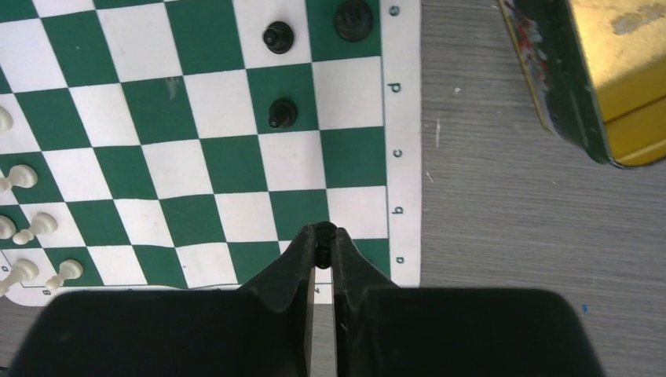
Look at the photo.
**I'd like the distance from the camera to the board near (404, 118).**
Around 7.5 in.

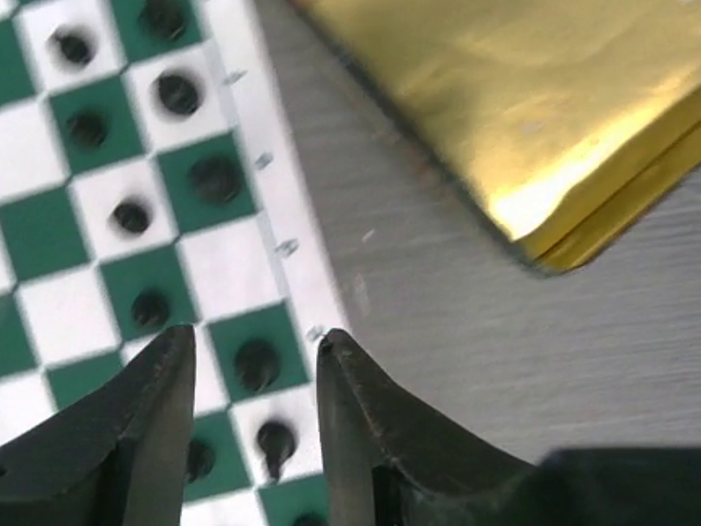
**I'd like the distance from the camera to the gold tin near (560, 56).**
Around 11.4 in.

